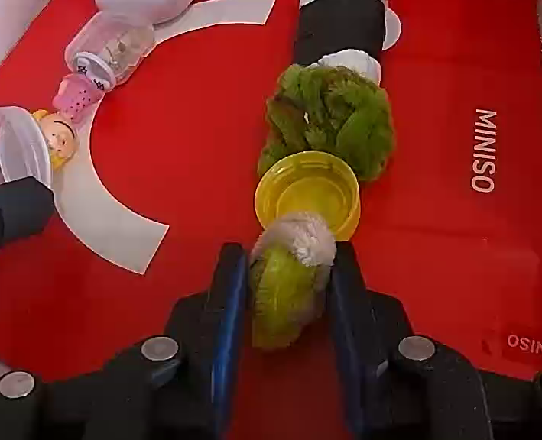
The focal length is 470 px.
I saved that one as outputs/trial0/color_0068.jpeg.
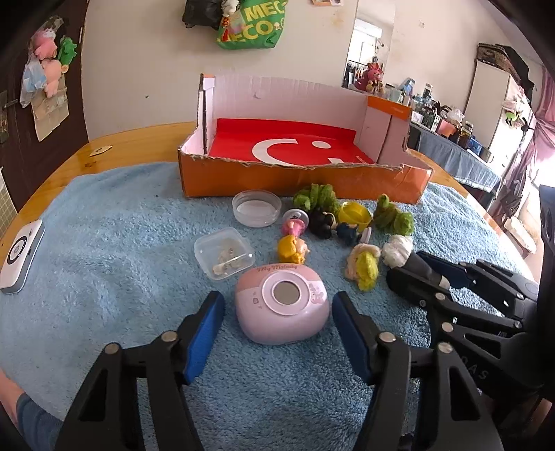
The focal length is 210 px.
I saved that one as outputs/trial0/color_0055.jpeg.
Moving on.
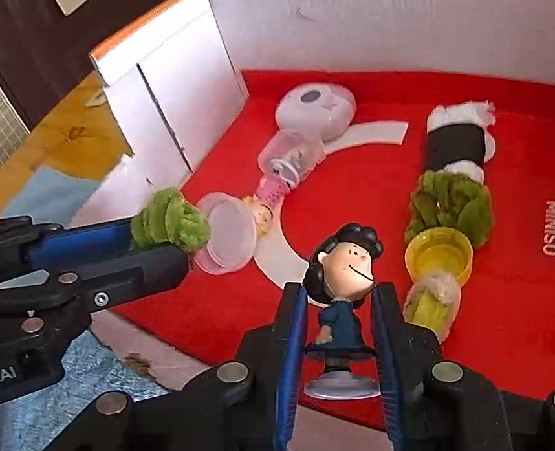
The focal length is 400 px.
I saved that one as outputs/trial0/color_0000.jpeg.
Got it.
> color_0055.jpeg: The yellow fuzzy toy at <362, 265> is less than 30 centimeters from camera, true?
yes
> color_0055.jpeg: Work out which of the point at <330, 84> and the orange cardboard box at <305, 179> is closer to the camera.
orange cardboard box at <305, 179>
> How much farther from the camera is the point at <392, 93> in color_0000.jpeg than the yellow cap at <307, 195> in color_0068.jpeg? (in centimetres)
11.0
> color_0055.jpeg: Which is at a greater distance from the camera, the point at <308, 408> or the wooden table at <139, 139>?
wooden table at <139, 139>
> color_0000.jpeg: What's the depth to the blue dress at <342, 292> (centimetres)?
11.5
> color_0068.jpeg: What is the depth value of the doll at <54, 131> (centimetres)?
15.8
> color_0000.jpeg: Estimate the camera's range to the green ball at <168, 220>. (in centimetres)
15.2
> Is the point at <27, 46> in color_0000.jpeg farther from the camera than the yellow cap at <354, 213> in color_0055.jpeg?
yes
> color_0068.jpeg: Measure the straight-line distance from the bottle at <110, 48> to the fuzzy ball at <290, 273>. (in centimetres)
12.4
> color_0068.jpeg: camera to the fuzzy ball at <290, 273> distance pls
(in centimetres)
11.1
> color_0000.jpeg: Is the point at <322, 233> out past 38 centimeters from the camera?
no
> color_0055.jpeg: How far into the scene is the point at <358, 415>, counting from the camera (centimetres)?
7.8
